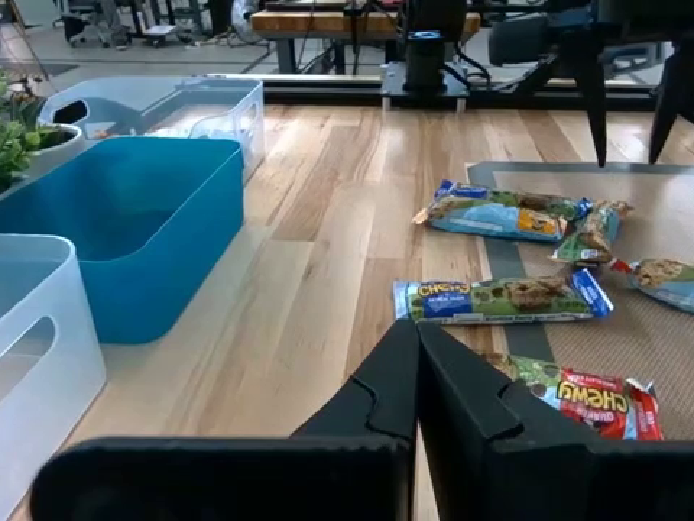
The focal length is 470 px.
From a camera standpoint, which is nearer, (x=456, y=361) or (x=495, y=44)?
(x=456, y=361)

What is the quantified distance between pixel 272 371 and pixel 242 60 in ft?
11.69

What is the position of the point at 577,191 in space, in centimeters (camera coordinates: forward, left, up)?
(45.7, -23.3, 6.9)

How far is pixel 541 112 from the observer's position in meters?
0.67

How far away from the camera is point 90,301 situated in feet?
0.92

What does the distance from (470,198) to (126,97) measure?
47.2 centimetres

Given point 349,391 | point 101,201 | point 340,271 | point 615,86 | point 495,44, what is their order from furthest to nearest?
point 615,86
point 101,201
point 340,271
point 495,44
point 349,391

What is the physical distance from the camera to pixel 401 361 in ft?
0.26

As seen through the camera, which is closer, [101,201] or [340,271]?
[340,271]

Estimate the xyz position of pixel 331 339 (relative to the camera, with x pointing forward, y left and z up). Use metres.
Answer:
(0.302, 0.009, -0.051)

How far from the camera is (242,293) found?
1.134 feet

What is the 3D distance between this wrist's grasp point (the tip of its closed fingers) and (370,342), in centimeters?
19.1

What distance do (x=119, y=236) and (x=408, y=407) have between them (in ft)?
1.35

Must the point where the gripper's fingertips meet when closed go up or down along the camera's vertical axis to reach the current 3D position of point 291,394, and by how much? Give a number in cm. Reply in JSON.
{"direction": "down", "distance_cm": 5.5}

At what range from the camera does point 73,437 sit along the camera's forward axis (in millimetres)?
250

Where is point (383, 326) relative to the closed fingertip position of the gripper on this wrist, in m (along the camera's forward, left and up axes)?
(0.201, -0.007, -0.023)

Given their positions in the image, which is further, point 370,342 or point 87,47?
point 87,47

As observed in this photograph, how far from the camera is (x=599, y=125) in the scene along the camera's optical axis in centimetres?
31.6

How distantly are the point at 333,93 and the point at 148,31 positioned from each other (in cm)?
396.3

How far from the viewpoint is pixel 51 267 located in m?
0.26

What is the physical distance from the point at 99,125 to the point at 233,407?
1.535 ft

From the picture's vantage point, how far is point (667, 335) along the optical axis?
0.28m

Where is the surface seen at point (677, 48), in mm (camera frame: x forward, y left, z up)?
(278, -207, 133)

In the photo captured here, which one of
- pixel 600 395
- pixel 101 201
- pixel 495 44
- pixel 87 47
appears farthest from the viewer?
pixel 87 47

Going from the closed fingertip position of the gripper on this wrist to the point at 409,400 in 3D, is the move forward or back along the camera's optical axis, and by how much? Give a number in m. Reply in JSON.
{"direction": "back", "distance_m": 0.042}

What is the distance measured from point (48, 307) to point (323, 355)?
0.474 feet

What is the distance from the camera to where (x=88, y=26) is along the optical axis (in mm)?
3936
